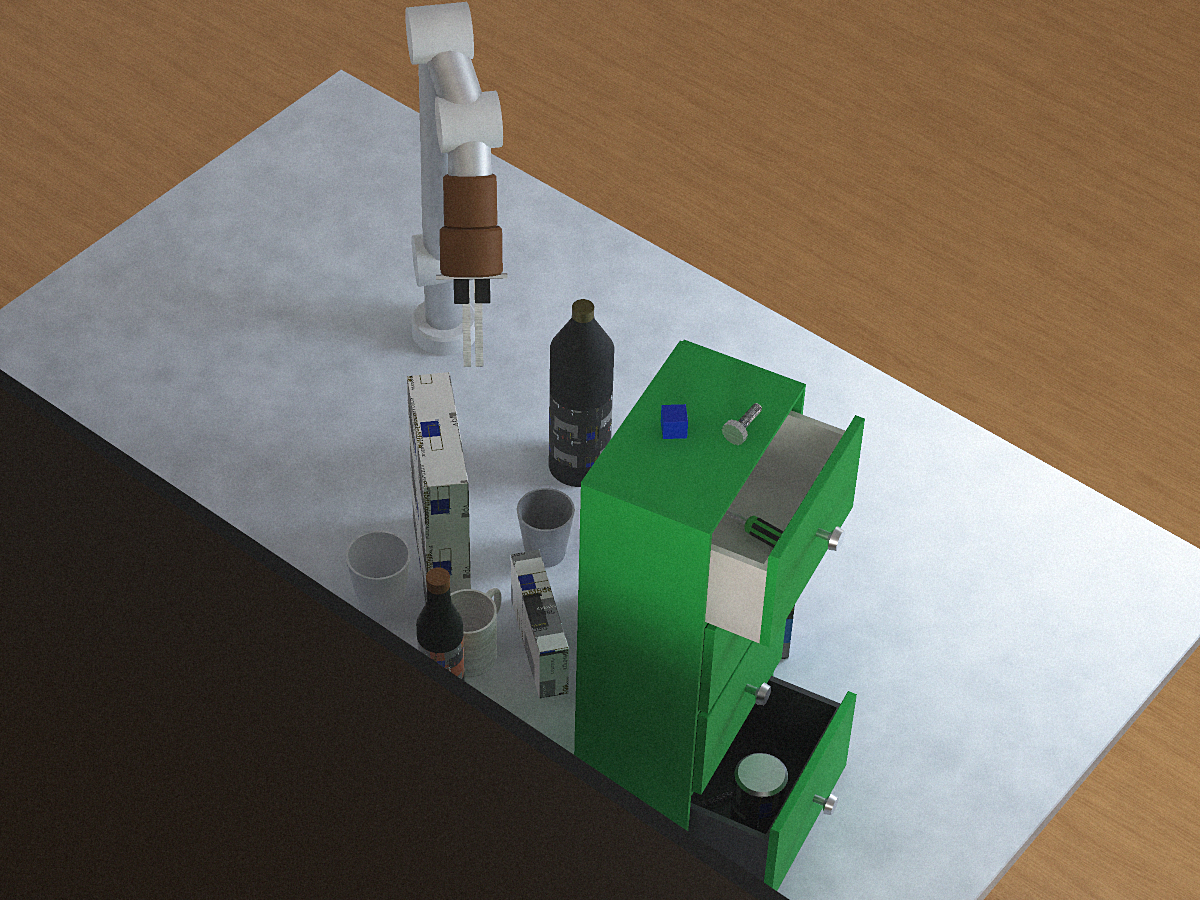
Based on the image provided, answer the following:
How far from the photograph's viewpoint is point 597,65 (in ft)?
18.807

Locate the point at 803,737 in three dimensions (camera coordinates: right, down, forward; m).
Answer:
(0.261, 0.369, 3.399)

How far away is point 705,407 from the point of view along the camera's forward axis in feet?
9.711

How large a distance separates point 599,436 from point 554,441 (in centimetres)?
6.7

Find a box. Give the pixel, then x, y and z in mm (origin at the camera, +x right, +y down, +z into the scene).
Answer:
[539,624], at (-79, 228, 3451)

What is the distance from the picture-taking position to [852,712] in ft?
10.898

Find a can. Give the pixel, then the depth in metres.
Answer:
(758, 791), 3.231 metres

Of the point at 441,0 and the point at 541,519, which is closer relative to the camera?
the point at 541,519

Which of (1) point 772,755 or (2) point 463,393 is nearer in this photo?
(1) point 772,755

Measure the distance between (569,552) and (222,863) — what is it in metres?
0.634

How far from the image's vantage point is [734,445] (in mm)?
2921

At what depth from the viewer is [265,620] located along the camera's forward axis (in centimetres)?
297.3

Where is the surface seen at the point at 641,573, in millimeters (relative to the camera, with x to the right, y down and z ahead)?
(46, 137, 2931)

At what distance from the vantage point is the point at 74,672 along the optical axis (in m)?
3.426

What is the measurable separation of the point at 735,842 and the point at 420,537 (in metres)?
0.638

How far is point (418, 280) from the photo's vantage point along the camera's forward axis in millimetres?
3815

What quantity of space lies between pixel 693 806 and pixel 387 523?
2.325 ft

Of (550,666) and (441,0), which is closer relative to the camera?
(550,666)

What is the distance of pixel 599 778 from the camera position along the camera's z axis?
271.1 centimetres
